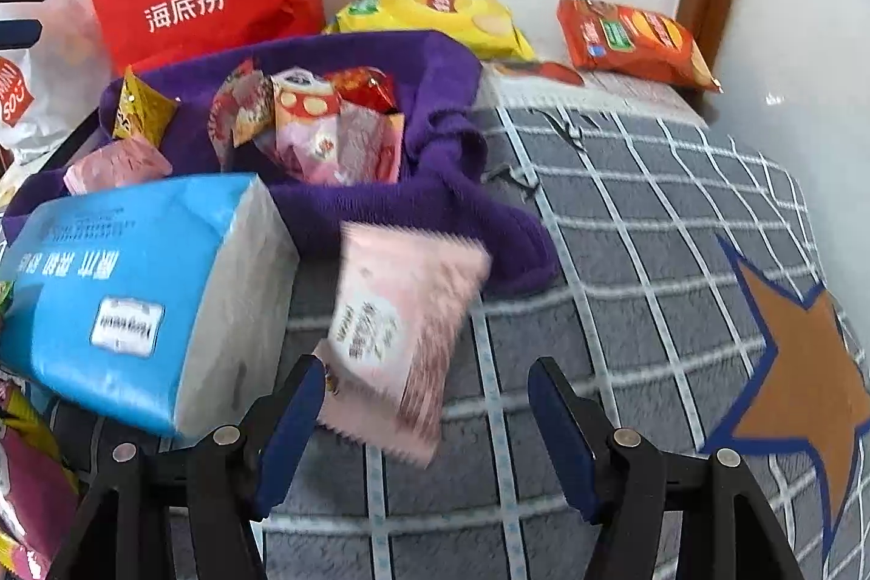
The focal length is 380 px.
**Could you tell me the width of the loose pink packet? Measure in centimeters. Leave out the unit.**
4.2

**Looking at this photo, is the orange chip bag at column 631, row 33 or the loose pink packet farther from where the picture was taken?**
orange chip bag

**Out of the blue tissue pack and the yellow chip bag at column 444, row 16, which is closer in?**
blue tissue pack

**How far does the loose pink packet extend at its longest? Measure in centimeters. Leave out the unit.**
7.6

